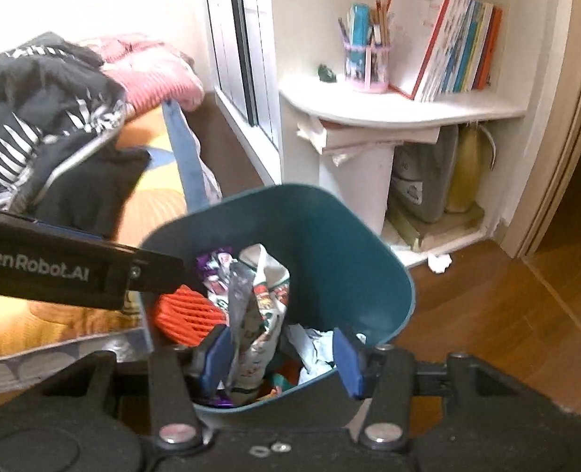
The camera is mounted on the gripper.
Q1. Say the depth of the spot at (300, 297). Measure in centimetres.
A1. 48.3 cm

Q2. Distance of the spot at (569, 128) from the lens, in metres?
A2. 0.573 m

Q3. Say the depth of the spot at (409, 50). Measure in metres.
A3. 0.606 m

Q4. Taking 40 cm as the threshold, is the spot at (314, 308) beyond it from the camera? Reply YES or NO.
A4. YES

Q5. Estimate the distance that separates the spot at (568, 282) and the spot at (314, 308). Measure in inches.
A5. 32.9 in

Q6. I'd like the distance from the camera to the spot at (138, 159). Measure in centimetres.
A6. 52.7 cm

